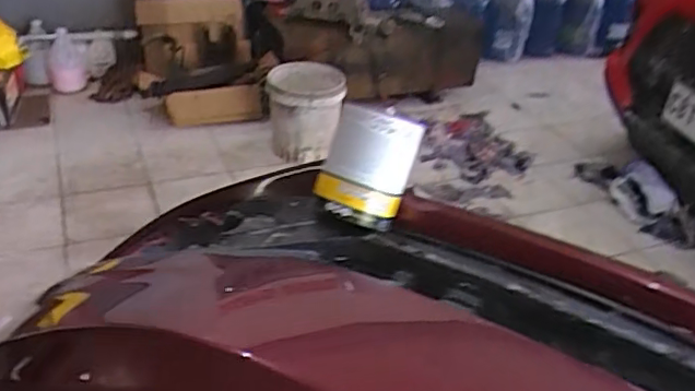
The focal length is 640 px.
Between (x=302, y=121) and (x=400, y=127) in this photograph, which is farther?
(x=302, y=121)

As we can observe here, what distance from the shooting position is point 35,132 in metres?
2.518

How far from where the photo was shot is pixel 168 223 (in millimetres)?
948

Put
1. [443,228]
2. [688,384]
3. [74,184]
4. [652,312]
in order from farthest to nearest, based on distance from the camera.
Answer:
[74,184] → [443,228] → [652,312] → [688,384]

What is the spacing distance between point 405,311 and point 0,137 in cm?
211.7

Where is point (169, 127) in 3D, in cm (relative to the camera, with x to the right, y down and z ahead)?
(-71.3, -27.4, 256.9)

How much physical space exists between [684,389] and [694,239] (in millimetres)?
1871

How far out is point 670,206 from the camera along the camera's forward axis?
90.20 inches

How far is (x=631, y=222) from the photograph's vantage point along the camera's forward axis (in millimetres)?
2350

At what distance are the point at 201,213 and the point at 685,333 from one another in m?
0.652

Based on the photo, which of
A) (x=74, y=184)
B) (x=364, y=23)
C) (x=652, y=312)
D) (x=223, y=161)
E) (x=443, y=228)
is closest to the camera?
(x=652, y=312)

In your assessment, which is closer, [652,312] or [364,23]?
[652,312]

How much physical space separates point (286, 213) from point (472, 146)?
2045 millimetres

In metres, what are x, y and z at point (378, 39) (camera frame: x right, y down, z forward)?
(0.141, -0.705, 2.895)

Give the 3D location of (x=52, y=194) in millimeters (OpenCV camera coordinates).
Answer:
(-965, -2, 2095)

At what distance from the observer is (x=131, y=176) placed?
2.311 metres

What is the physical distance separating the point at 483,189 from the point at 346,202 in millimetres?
1839

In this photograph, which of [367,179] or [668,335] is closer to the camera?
[668,335]

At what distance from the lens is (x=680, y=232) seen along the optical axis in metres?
2.277

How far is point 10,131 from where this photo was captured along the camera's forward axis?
2448 mm

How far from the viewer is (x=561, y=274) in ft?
2.296

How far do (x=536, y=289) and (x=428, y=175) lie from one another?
73.28 inches

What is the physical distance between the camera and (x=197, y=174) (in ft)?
7.879
